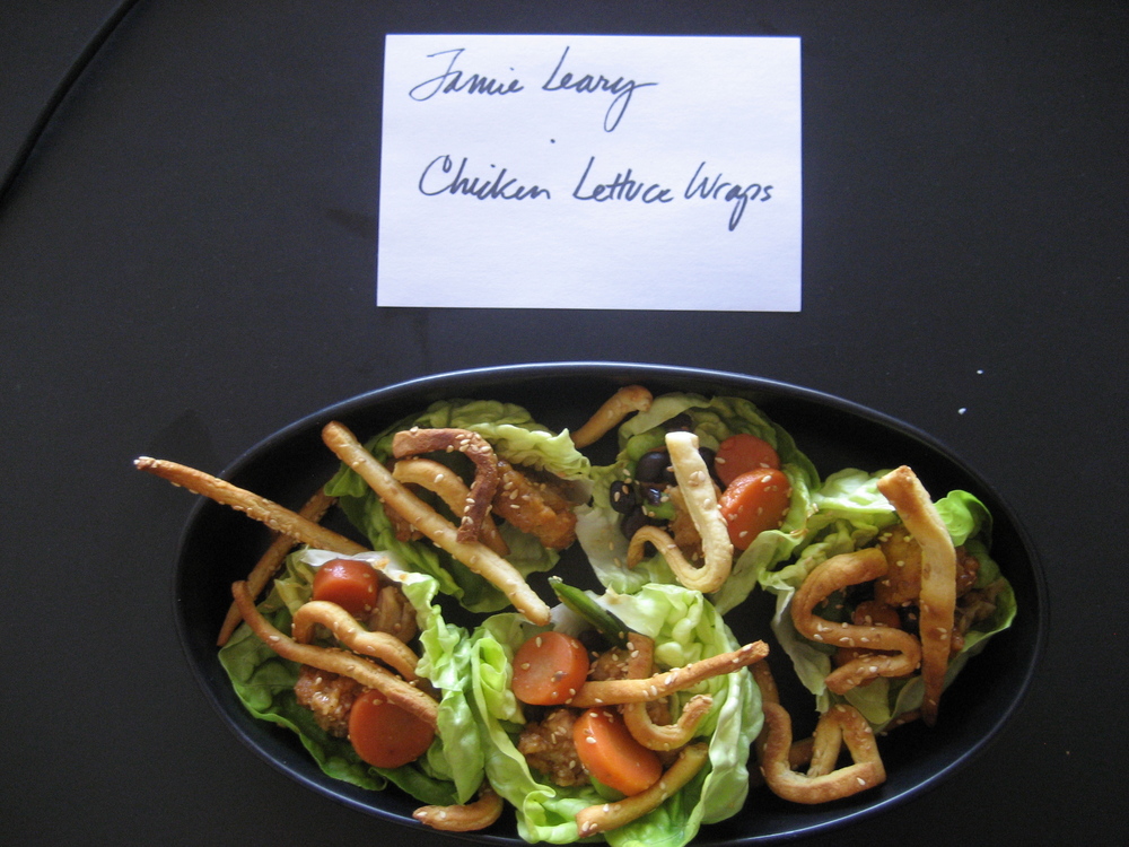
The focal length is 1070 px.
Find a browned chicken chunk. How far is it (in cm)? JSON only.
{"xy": [553, 748], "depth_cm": 34.8}
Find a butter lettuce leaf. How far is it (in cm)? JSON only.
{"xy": [337, 753], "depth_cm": 36.2}
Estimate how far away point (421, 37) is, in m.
0.39
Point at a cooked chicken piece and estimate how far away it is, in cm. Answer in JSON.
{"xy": [534, 508], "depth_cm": 35.6}
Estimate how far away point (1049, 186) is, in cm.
39.2
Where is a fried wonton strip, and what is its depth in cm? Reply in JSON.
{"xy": [930, 578], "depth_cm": 33.6}
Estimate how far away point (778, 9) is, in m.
0.39
